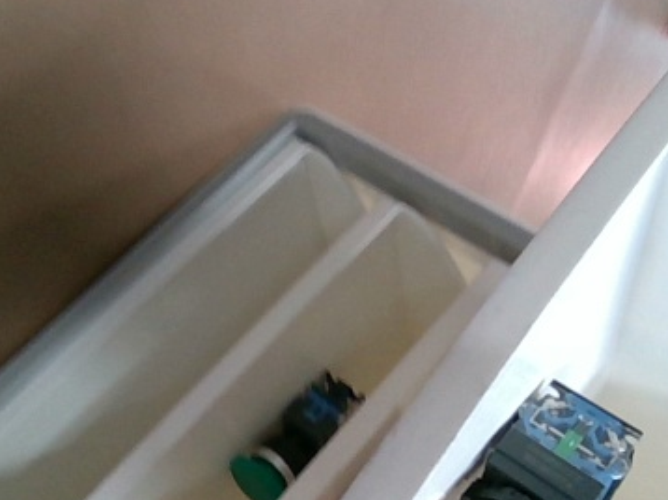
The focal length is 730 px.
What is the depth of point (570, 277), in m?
0.165
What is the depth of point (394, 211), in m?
0.354
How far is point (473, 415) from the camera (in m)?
0.154
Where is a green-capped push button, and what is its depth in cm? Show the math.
Location: (292, 452)
Opposite edges: (244, 492), (340, 380)
Size in the image = sqrt((340 - 244)**2 + (492 - 380)**2) = 148 px
Physical size ~ 8.1 cm
Distance from the camera = focal length * physical size / size in the image = 730 * 8.1 / 148 = 40.0 cm
